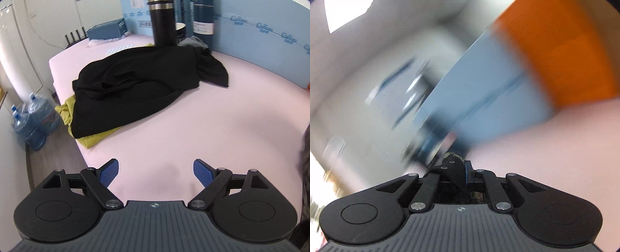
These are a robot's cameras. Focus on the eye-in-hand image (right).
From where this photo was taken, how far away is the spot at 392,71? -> approx. 2475 mm
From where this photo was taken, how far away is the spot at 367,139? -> approx. 2126 mm
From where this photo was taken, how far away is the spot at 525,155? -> approx. 301 mm
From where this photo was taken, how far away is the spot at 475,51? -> approx. 344 mm
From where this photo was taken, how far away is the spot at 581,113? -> approx. 229 mm
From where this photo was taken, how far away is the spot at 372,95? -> approx. 2285 mm
